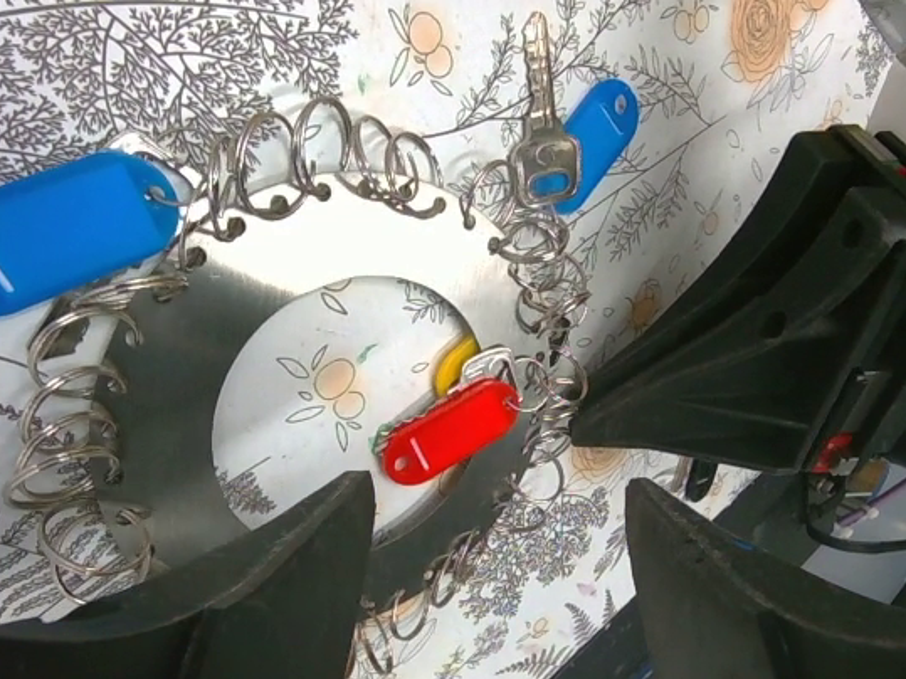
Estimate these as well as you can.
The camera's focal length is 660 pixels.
**Working up from the photo's lower edge, would the silver key at (543, 158) be met later than the yellow tag at (451, 365)?**
yes

**Which way does the silver key at (543, 158) slide in the picture if it's pulled toward the blue tag at (63, 227), left or right?**
left

**Suppose the blue tag at (63, 227) slid a tiny bit right within the picture. Would its on-screen distance from the yellow tag at (451, 365) grow?**
no

**With a depth crop keeping only points farther than some threshold, which of the silver key at (543, 158) or the blue tag at (63, 227) could be kept while the other is removed?**
the silver key

**To focus on the silver key at (543, 158) instead of the blue tag at (63, 227), should a photographer set the lens nearer or farther?**
farther

